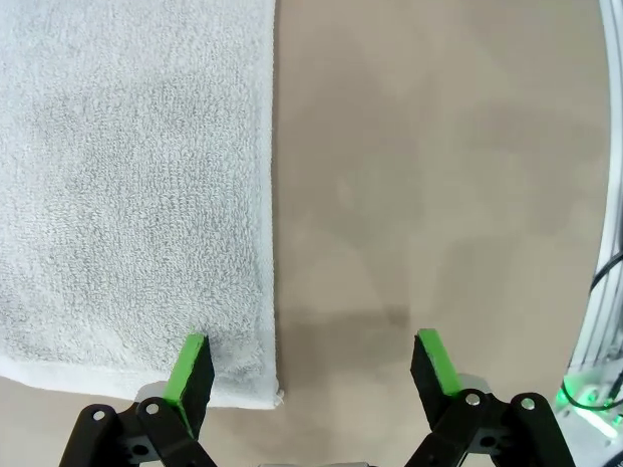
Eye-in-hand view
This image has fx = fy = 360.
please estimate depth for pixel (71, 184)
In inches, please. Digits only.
5.0
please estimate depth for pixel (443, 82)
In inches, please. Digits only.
5.3
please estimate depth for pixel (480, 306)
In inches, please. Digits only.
6.2
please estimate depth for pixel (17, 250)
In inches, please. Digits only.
5.1
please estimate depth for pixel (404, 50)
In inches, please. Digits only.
5.2
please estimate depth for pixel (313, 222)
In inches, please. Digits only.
5.6
